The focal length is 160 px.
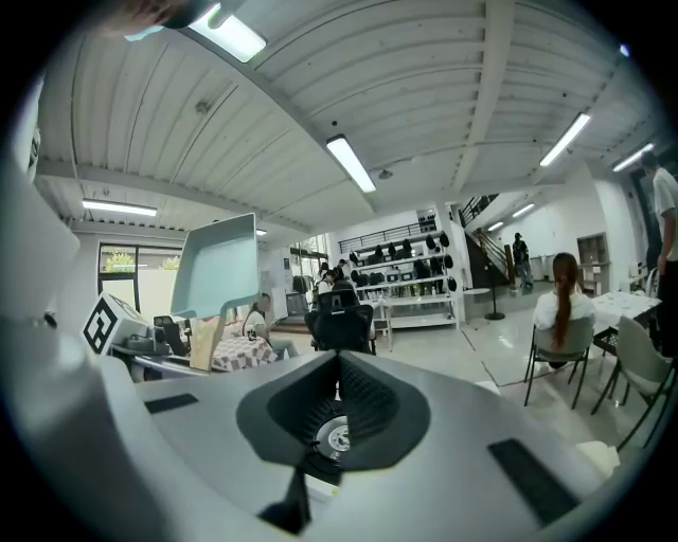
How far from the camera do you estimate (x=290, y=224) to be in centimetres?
367.3

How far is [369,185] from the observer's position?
217.2 centimetres

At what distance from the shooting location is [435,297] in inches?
108.30

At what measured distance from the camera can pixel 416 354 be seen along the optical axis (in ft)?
6.690

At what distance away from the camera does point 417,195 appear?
3.166 m

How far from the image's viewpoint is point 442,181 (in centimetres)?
269.2

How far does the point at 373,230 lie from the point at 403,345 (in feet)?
8.998

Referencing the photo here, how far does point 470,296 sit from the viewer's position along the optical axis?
2.853 m

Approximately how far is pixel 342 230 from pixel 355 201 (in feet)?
3.591

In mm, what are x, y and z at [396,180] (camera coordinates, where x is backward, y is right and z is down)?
(-2646, 1037, -1670)

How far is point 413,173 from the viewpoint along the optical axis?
244.0 centimetres

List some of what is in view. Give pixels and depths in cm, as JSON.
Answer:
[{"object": "raised pan", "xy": [217, 266], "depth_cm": 24.1}]

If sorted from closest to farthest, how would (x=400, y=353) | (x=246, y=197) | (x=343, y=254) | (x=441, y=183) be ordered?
(x=400, y=353)
(x=246, y=197)
(x=441, y=183)
(x=343, y=254)

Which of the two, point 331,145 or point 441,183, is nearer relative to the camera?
point 331,145

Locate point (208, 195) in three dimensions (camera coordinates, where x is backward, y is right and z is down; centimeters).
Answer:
(-202.4, -217.0, -123.0)

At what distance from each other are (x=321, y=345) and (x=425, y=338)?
7.068ft

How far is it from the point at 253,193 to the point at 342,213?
2.032 m

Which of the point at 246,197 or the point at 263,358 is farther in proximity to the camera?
the point at 246,197
